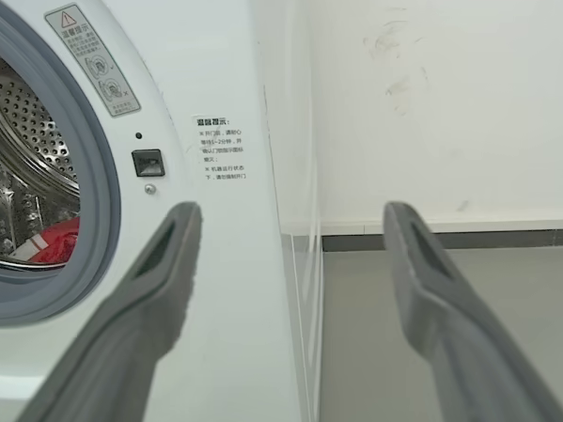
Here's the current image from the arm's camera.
Quick one: depth of the spot at pixel (168,290)?
Answer:
86mm
Quick one: depth of the spot at pixel (51,349)?
Answer:
479mm
Quick one: depth of the red scrap at (55,243)?
Answer:
628mm
Quick one: depth of the spot at pixel (151,319)?
Answer:
82mm
Quick one: depth of the spot at pixel (20,113)?
Answer:
766mm
Quick one: depth of the spot at pixel (148,70)?
Answer:
303mm
Which is nearer to the camera, would you say: the spot at pixel (198,187) or the spot at pixel (55,305)?
Answer:
the spot at pixel (198,187)
